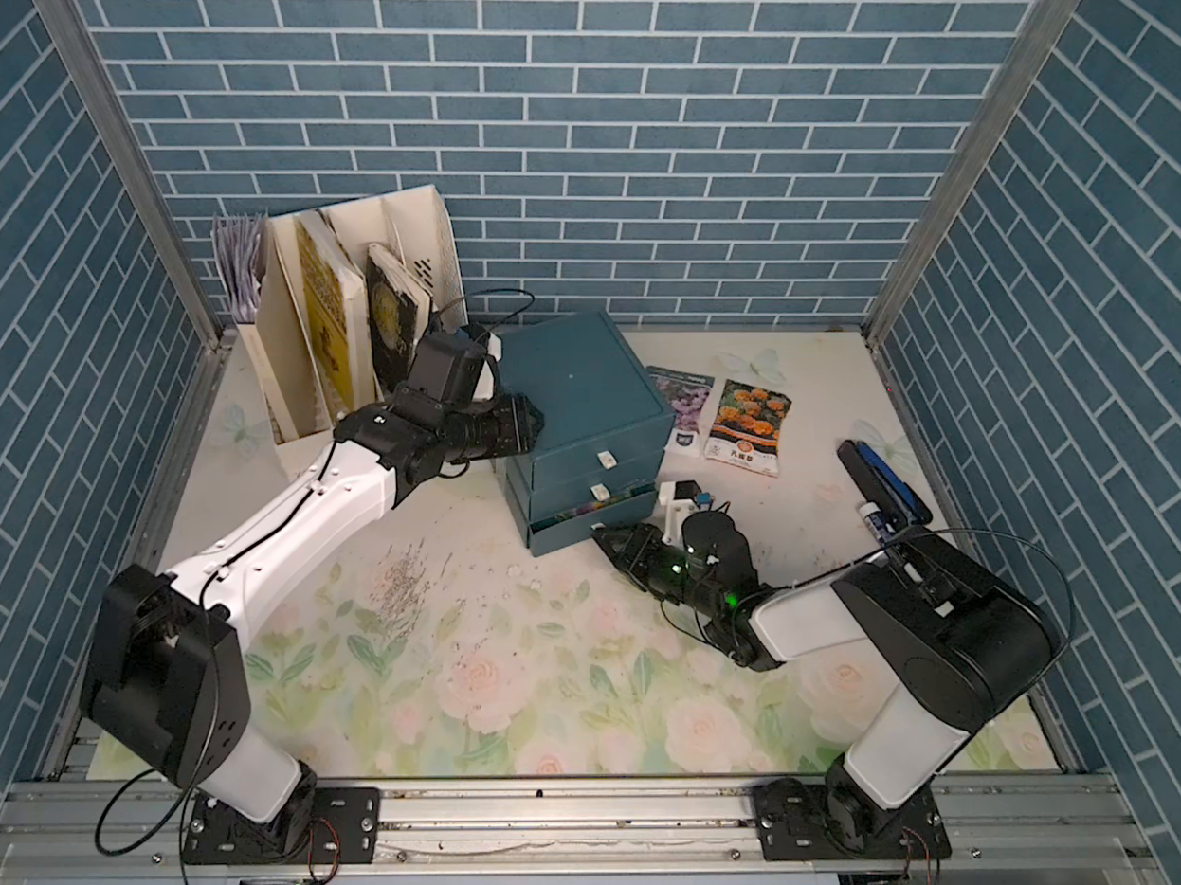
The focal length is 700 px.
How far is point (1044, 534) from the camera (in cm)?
88.5
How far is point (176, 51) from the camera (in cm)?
90.1
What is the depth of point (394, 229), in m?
1.076
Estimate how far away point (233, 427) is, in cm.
110.7
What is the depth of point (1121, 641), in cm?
77.0
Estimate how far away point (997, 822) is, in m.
0.773
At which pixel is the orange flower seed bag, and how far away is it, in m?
(747, 429), 1.096 m
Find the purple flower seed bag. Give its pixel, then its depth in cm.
(690, 392), 113.6 cm
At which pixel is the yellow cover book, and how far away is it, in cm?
(336, 289), 91.1 cm
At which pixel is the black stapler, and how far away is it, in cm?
(858, 466), 102.6 cm
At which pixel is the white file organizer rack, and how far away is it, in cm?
(348, 287), 92.3 cm
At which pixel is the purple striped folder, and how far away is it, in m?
(242, 238), 0.927 m
